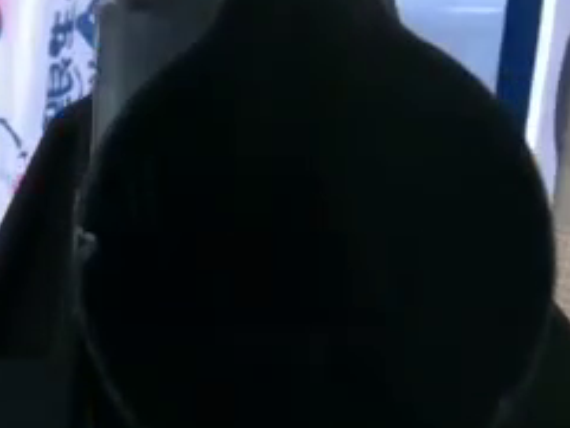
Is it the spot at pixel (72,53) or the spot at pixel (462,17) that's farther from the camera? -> spot at pixel (72,53)
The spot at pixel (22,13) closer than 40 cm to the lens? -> yes
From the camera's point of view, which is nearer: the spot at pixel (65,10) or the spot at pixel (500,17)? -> spot at pixel (500,17)
